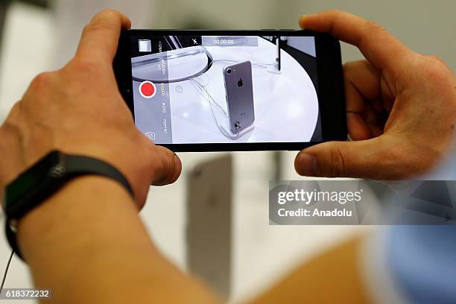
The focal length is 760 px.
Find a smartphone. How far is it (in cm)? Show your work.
Position in the image: (238, 99)
Opposite edges: (115, 77), (343, 95)
Size in the image = √((343 − 115)² + (95 − 77)²) = 229 px
True size ≈ 13.4 cm
Distance from the camera = focal length × true size / size in the image = 760 × 13.4 / 229 = 44.5 cm
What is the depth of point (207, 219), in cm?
52.4
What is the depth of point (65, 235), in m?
0.309
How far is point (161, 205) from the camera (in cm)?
55.0
